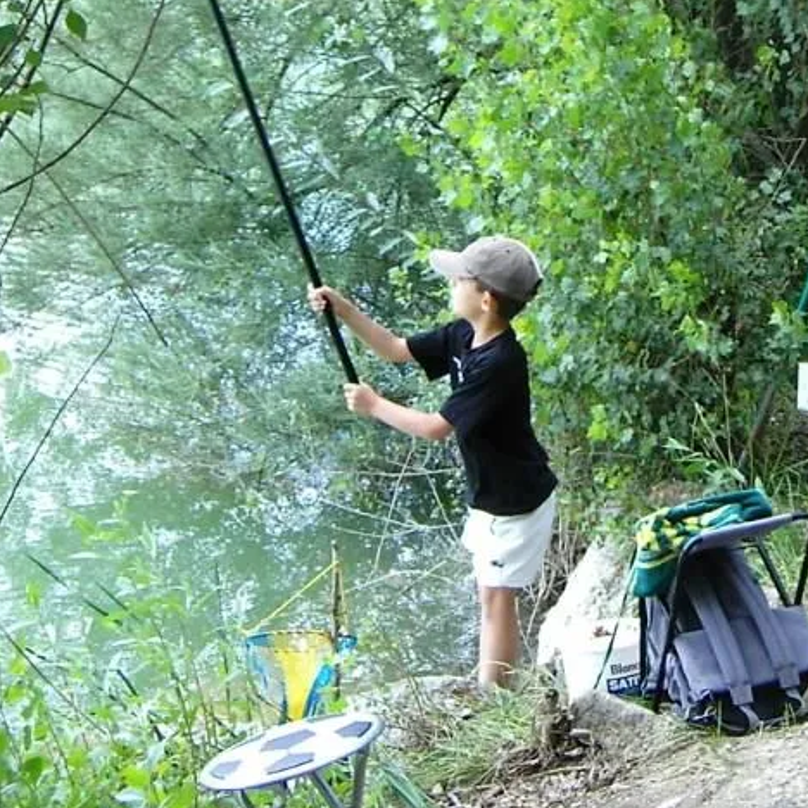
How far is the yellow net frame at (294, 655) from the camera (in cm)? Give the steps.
Edge pixels: (331, 559), (330, 710)
Real size ≈ 26.0 cm
Size in the image = √((331 − 330)² + (710 − 559)²) = 151 px
Focal length ≈ 1910 px
Depth = focal length × real size / size in the image = 1910 × 26.0 / 151 = 328.9 cm
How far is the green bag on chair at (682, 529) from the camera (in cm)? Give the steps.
Edge pixels: (629, 590), (764, 492)
Real size ≈ 26.2 cm
Size in the image = √((764 − 629)² + (590 − 492)²) = 167 px
Depth = focal length × real size / size in the image = 1910 × 26.2 / 167 = 299.7 cm
